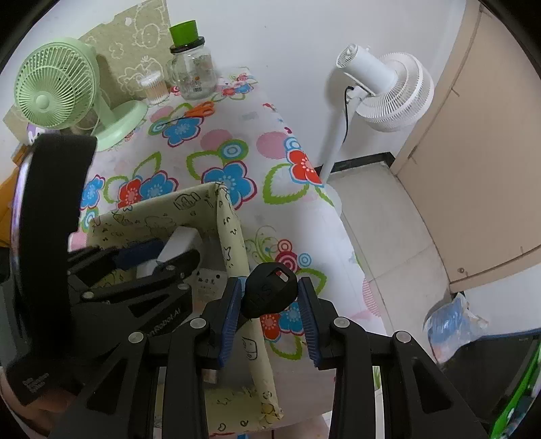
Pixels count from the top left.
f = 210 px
Q: What's the distance from my viewpoint to the surface at 150,326? A rough figure will do.
A: About 3 inches
Q: Compared with the surface at 135,293, is the surface at 292,157 closer to the camera? Reply YES or NO.
A: NO
Q: Checking: how far is the surface at 329,382 from my camera right now? A rough figure will do.
A: About 7 inches
Q: Can you tell how far the surface at 318,55 is from the camera? A rough figure will do.
A: About 18 inches
Q: Ranking the surface at 291,274 and the surface at 388,258 by distance from the camera, which comes out farther?
A: The surface at 388,258
Q: What is the direct line distance between the surface at 318,55 and the surface at 291,274? A rough figure will do.
A: About 27 inches
Q: what is distance between the surface at 388,258 and the surface at 329,382
A rough figure will do.
A: About 38 inches
